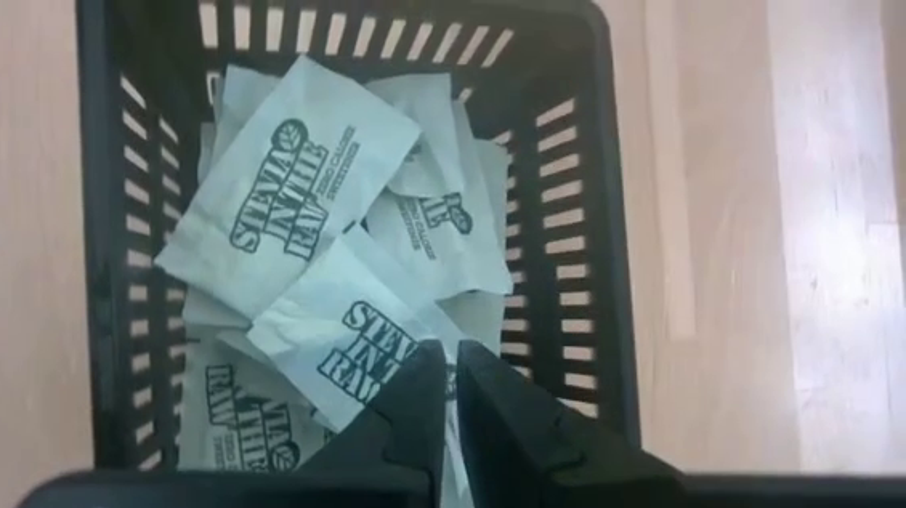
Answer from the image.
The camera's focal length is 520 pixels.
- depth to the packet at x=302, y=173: 0.12 meters
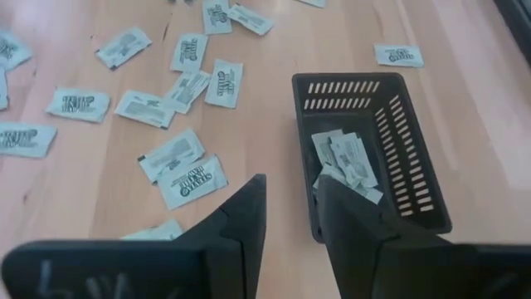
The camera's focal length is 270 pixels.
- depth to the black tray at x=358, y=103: 0.30 meters
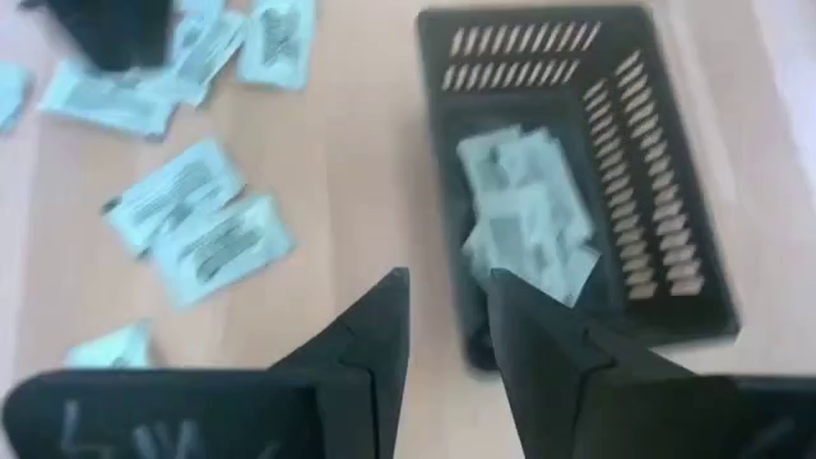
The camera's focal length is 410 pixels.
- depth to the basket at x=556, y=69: 0.22 meters
